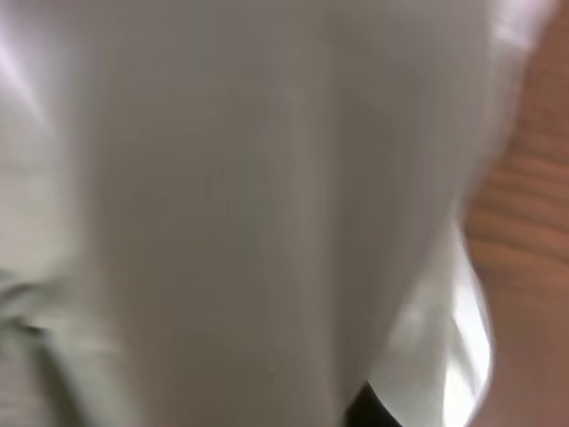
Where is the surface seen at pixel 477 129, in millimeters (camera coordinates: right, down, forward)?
(100, -43, 197)

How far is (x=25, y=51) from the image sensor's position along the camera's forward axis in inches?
8.11

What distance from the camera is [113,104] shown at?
20.6cm

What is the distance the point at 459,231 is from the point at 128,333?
0.609 feet

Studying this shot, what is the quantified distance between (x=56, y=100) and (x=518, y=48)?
24.2 centimetres

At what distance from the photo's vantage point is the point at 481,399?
0.208m

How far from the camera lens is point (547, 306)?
0.200m

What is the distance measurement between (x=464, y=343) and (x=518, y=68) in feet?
0.479

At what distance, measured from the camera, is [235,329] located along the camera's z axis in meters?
0.206

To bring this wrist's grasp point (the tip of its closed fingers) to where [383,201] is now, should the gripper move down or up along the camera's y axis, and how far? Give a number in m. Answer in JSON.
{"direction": "up", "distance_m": 0.041}

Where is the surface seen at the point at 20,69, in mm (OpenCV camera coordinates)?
(-141, -77, 207)

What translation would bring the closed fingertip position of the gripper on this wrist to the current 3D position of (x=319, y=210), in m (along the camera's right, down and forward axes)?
(0.018, -0.036, 0.111)

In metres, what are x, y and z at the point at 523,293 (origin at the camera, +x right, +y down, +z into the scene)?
(0.127, 0.043, 0.201)

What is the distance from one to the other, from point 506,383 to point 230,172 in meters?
0.189

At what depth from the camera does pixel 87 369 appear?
208 millimetres

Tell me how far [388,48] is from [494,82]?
57mm

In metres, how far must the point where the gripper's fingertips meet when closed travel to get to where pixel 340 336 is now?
0.123

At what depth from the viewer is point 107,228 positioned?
0.684ft

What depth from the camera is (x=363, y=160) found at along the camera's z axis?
0.206 m

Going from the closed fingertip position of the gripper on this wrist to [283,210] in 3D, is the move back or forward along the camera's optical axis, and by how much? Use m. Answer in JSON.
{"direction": "forward", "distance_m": 0.109}

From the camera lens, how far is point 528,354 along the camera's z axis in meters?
0.203
